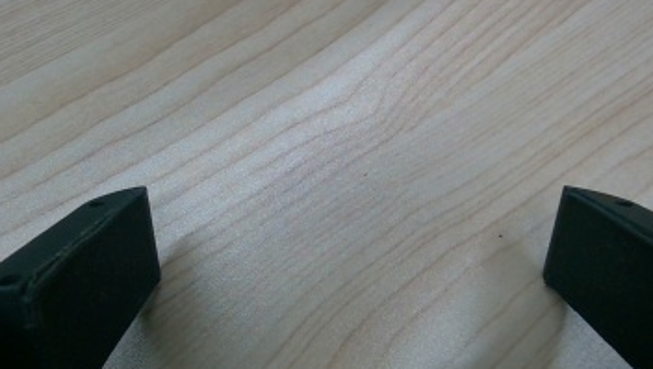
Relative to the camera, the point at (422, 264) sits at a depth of 9.1 centimeters.
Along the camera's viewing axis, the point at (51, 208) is 9.4 centimeters out.
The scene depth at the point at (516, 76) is 11.6 centimeters.
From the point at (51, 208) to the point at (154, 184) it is 2.5 centimeters.
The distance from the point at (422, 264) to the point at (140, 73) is 9.2 centimeters.
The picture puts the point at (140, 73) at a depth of 11.3 centimeters.
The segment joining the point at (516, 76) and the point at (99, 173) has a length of 11.5 centimeters.
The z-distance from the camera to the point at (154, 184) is 9.8 centimeters.
